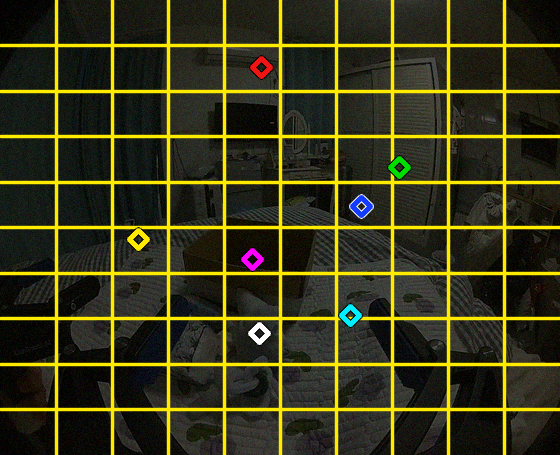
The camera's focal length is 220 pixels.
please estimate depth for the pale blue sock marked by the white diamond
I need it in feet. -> 0.8 feet
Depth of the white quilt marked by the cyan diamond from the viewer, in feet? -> 1.1 feet
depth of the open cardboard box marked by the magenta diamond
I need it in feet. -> 1.7 feet
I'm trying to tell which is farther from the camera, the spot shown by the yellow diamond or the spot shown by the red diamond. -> the spot shown by the red diamond
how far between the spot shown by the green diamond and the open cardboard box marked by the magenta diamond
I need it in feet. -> 7.2 feet
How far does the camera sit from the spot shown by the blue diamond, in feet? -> 8.7 feet
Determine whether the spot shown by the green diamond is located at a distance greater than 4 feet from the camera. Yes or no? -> yes
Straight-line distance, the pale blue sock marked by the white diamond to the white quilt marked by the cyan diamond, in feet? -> 0.5 feet
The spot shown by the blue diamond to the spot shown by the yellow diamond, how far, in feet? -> 8.5 feet
